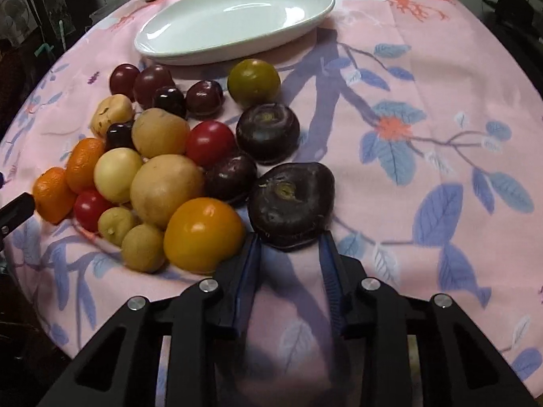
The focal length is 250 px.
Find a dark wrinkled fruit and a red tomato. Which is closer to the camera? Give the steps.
Dark wrinkled fruit: at (290, 201), depth ≈ 11.6 cm
Red tomato: at (211, 142), depth ≈ 13.8 cm
Depths: 11.6 < 13.8
Closer: dark wrinkled fruit
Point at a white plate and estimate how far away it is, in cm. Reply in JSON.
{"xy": [242, 18], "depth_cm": 27.0}
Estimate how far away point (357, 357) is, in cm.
7.3
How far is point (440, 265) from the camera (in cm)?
10.9
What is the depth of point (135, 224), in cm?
12.4
